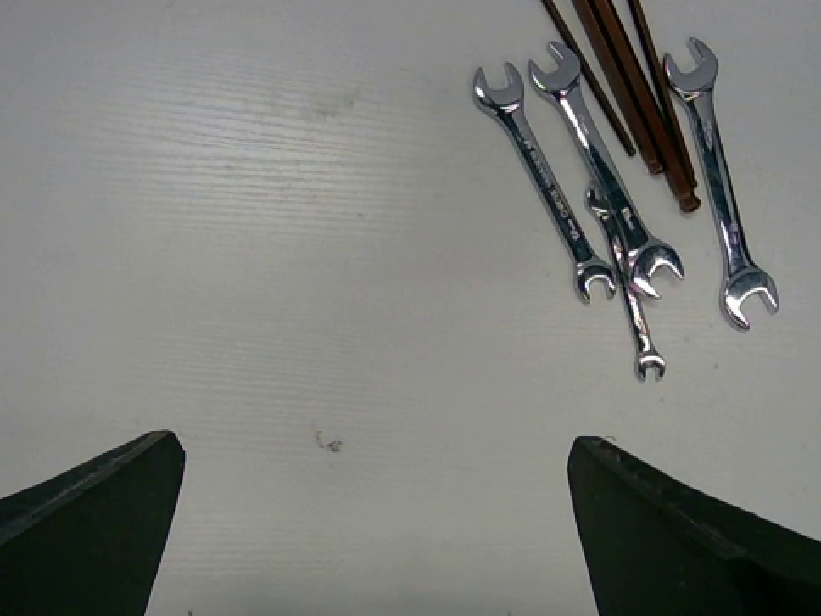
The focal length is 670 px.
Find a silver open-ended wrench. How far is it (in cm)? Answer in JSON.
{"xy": [501, 102], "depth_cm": 37.2}
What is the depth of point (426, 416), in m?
0.375
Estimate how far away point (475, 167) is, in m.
0.373
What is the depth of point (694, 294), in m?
0.390
